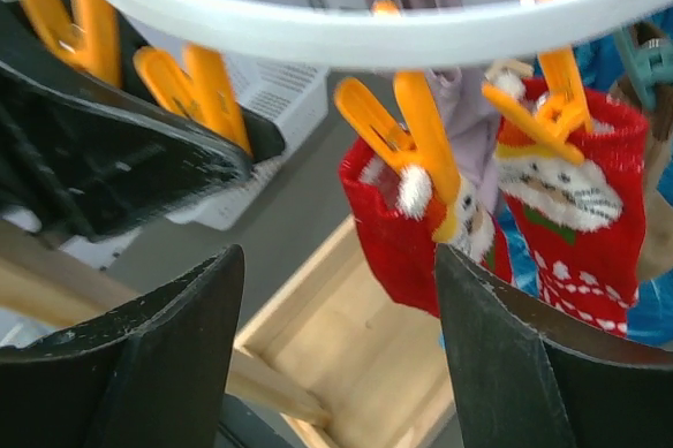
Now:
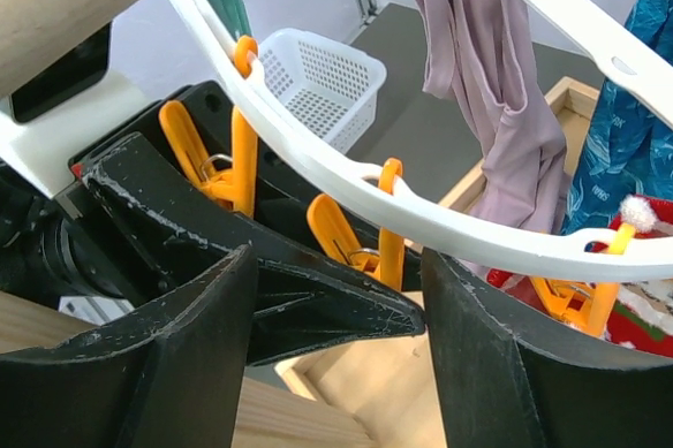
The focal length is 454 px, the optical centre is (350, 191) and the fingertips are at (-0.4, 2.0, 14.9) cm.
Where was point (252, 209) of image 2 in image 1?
[115, 80]
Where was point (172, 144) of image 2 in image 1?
[29, 14]
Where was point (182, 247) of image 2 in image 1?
[33, 101]
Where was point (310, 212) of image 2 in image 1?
[143, 63]
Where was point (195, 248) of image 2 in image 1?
[41, 99]
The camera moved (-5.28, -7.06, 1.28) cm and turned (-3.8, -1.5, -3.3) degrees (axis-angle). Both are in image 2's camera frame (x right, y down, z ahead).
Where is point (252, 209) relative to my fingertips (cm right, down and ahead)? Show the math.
Match in image 1: (115, 80)
Lens distortion: small
Corrected for the turn = (115, 80) rotated by (3.8, 1.5, 3.3) degrees = (133, 36)
Parallax in y = 36 − 209 = -173 px
Pixels from centre = 36 − 191 = -155 px
Depth = (focal length × move down − pixels from centre × move ahead) ÷ parallax = (454 × (-7.06) − (-155) × 1.28) ÷ (-173) = (-3205.24 − (-198.4)) ÷ (-173) = -3006.84 ÷ (-173) = 17.4 cm
Right of the camera = (x − centre x) × depth ÷ focal length = (252 − 350) × 17.4 ÷ 454 = -3.8 cm
Down from the camera = (y − centre y) × depth ÷ focal length = (209 − 191) × 17.4 ÷ 454 = 0.7 cm
From the fingertips = (right, down, depth) − fingertips = (-3.8, 0.7, 17.4) − (-0.4, 2.0, 14.9) = (-3.4, -1.3, 2.5) cm
Is that point where the fingertips would close? no
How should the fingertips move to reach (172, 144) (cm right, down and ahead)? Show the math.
Match in image 1: (29, 14)
Lens distortion: small
Corrected for the turn = (29, 14) rotated by (3.8, 1.5, 3.3) degrees = (49, -36)
Parallax in y = -36 − 144 = -180 px
Pixels from centre = -36 − 191 = -227 px
Depth = (focal length × move down − pixels from centre × move ahead) ÷ parallax = (454 × (-7.06) − (-227) × 1.28) ÷ (-180) = (-3205.24 − (-290.56)) ÷ (-180) = -2914.68 ÷ (-180) = 16.2 cm
Right of the camera = (x − centre x) × depth ÷ focal length = (172 − 350) × 16.2 ÷ 454 = -6.4 cm
Down from the camera = (y − centre y) × depth ÷ focal length = (144 − 191) × 16.2 ÷ 454 = -1.7 cm
From the fingertips = (right, down, depth) − fingertips = (-6.4, -1.7, 16.2) − (-0.4, 2.0, 14.9) = (-6.0, -3.7, 1.3) cm
Is that point where the fingertips would close? no
